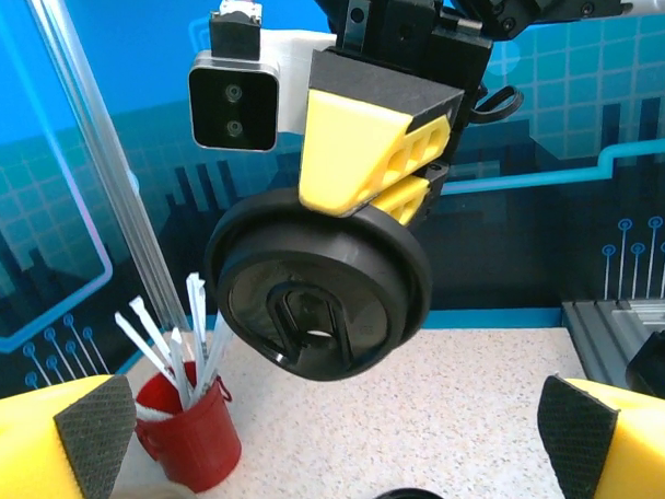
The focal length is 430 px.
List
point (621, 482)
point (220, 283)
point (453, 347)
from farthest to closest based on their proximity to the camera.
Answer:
1. point (453, 347)
2. point (220, 283)
3. point (621, 482)

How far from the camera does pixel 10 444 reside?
0.06 metres

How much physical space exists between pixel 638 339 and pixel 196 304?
57.5 cm

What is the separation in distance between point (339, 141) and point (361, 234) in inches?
1.21

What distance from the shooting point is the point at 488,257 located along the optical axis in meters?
0.67

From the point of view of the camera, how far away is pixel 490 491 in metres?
0.42

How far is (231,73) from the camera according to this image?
0.622 ft

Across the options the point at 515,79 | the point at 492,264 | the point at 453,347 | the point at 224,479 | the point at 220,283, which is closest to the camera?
the point at 220,283

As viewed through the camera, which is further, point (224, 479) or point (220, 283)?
point (224, 479)

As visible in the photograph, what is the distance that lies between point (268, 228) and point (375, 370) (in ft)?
1.70

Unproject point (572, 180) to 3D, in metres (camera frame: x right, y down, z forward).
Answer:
(0.336, -0.097, 0.593)

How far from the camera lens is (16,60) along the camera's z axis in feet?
2.02

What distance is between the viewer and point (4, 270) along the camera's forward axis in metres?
0.59

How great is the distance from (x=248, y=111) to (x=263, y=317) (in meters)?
0.10

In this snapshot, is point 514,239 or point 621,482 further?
point 514,239

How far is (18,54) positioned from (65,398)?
75.0 centimetres

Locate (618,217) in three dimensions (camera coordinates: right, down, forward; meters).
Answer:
(0.405, -0.046, 0.599)

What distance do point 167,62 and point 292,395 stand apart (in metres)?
0.54

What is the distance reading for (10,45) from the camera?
60.7cm

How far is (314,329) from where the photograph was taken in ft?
0.57

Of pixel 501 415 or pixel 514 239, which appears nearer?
pixel 501 415

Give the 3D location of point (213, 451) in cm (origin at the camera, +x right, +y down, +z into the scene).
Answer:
(-13.4, 22.8, 47.9)

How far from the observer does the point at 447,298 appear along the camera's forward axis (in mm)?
721
